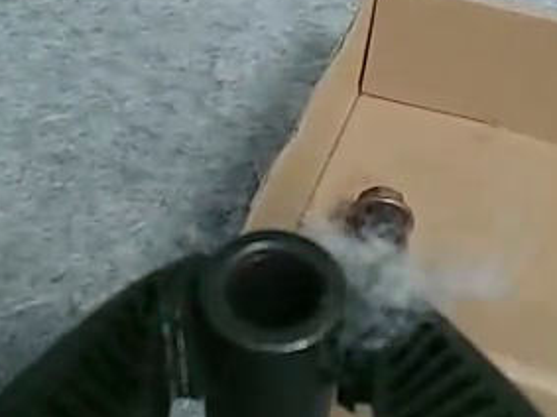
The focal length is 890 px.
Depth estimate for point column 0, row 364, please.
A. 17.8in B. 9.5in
B.
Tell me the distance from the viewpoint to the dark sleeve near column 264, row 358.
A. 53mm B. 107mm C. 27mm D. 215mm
B.
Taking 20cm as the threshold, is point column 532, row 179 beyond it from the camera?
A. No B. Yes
B.
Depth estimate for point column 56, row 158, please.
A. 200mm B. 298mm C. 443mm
B.
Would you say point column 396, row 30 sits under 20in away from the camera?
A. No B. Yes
B.
